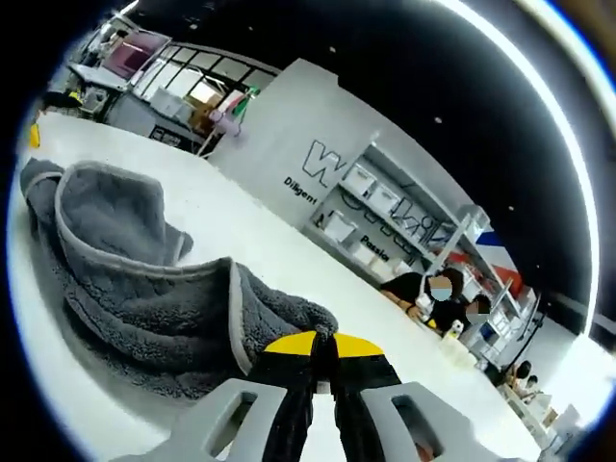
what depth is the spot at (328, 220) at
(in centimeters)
242.6 cm
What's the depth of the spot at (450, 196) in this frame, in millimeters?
2626 mm
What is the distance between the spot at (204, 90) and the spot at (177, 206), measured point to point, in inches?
181.2 in
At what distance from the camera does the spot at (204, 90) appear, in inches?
115.0 in
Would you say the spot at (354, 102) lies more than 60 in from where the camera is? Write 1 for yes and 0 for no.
1
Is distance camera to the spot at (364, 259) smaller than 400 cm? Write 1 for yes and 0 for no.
1
